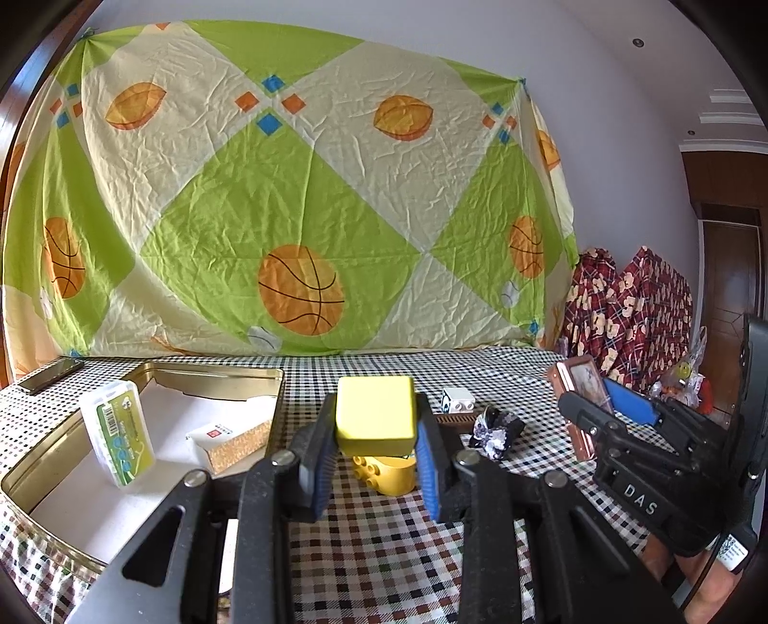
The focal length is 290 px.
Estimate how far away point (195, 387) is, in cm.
31.7
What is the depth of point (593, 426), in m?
0.127
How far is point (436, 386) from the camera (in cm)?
45.0
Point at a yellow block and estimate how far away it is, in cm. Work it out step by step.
Pixel: (374, 408)
Edges: (336, 416), (415, 416)
Size in the image = 415 - 336 = 79 px
Actual size: about 2.8 cm
Distance = focal length * actual size / size in the image = 290 * 2.8 / 79 = 10.3 cm
